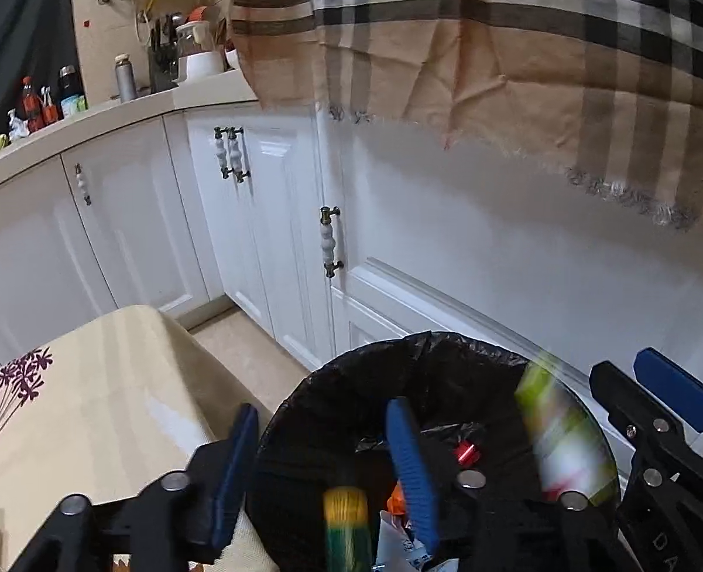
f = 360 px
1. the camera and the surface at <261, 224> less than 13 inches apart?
no
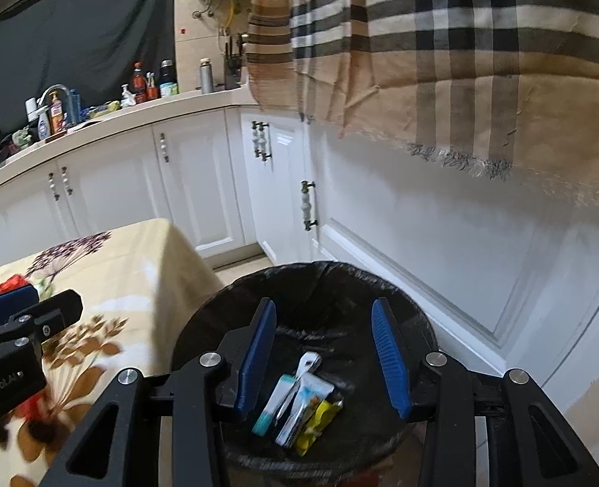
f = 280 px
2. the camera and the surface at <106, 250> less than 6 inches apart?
no
